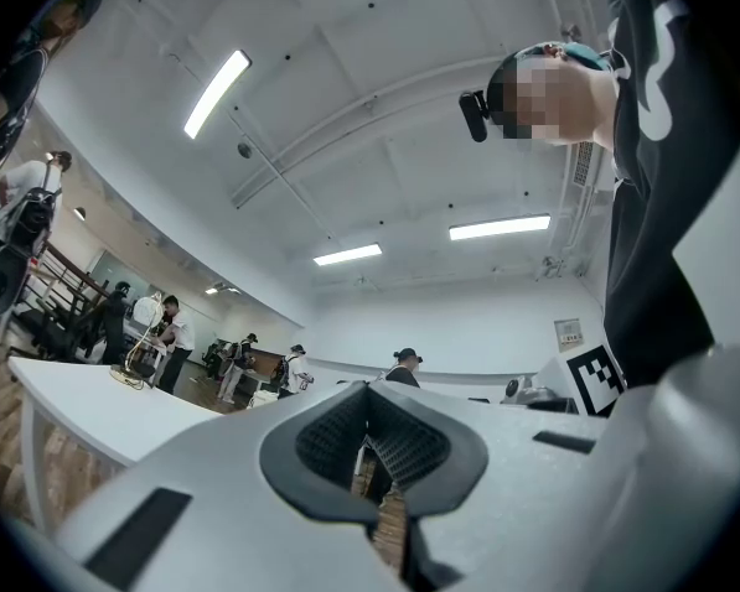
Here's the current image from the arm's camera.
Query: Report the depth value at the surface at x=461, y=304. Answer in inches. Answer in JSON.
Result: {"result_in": 122.1}
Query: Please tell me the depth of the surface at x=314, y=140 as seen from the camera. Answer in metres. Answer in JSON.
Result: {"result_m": 1.787}
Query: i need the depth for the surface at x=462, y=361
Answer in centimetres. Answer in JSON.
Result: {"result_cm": 270.2}
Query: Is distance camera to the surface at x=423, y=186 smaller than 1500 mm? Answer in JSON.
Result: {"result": false}
